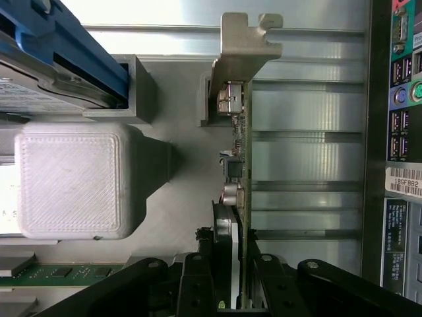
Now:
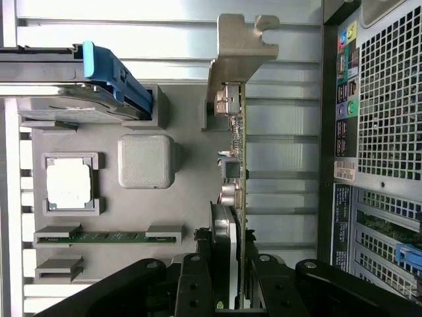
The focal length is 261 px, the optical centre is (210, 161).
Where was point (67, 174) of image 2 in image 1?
[12, 185]
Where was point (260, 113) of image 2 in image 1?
[282, 101]
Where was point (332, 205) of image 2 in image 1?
[382, 228]
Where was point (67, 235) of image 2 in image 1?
[9, 274]
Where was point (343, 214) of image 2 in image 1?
[397, 242]
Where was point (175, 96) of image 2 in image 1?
[164, 76]
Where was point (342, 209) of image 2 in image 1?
[396, 234]
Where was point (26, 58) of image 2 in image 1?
out of view
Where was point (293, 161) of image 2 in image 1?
[325, 167]
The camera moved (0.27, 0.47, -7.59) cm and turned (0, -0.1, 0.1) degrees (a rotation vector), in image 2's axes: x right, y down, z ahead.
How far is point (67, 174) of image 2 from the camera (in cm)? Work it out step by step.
In image 1: (12, 185)
Lens distortion: small
Without the rotation = (12, 185) rotated by (0, 0.1, -0.1) degrees = (13, 185)
Parallax in x = 13 - 67 = -54 px
Pixels from centre = 13 - 210 = -197 px
Depth = (focal length × move right - pixels from centre × move ahead) / parallax = (261 × 0.27 - (-197) × (-7.59)) / (-54) = (70.47 - 1495.23) / (-54) = -1424.76 / (-54) = 26.4 cm
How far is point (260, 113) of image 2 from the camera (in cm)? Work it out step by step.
In image 1: (282, 101)
Lens distortion: small
Without the rotation = (282, 101) rotated by (0, 0.1, -0.1) degrees = (282, 101)
Parallax in x = 282 - 260 = 22 px
Pixels from centre = 282 - 210 = 72 px
Depth = (focal length × move right - pixels from centre × move ahead) / parallax = (261 × 0.27 - 72 × (-7.59)) / 22 = (70.47 - (-546.48)) / 22 = 616.95 / 22 = 28.0 cm
